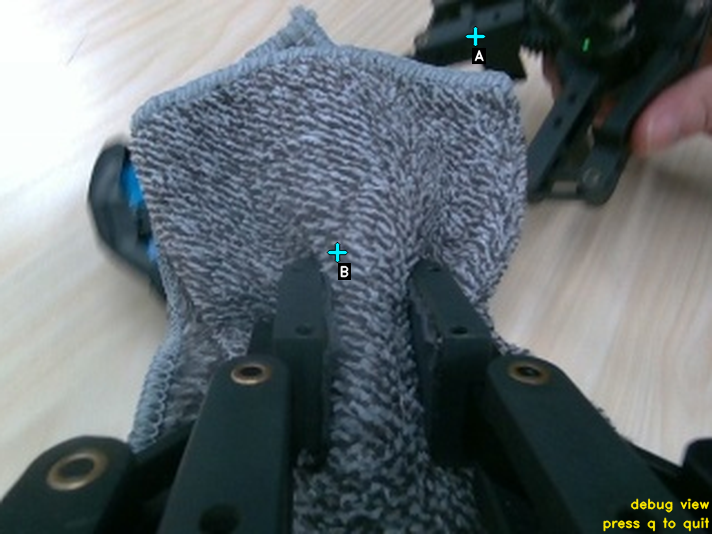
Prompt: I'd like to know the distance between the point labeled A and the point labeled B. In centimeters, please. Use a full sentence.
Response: The point labeled B lies at a distance from the point labeled A of about 16.9 cm.

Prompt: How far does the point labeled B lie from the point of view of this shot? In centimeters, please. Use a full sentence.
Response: Seen from the camera, the point labeled B lies at a depth of 8.8 cm.

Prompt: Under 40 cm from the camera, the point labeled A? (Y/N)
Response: Y

